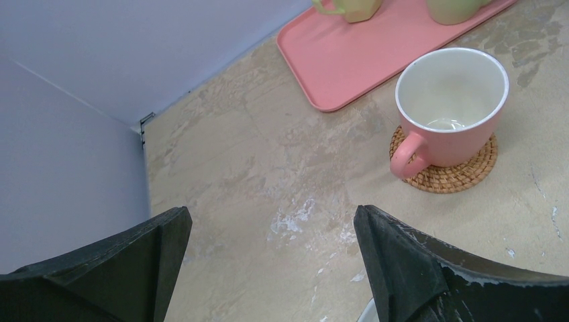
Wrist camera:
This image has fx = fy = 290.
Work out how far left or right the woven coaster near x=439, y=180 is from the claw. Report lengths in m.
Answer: 0.169 m to the right
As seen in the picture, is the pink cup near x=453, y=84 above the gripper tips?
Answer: yes
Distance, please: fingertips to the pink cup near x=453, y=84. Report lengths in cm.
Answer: 23.0 cm
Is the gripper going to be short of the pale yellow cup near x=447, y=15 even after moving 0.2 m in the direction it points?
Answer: yes
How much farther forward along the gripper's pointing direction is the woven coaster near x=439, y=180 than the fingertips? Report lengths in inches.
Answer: 4.4 in
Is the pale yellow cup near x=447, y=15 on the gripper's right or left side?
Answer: right
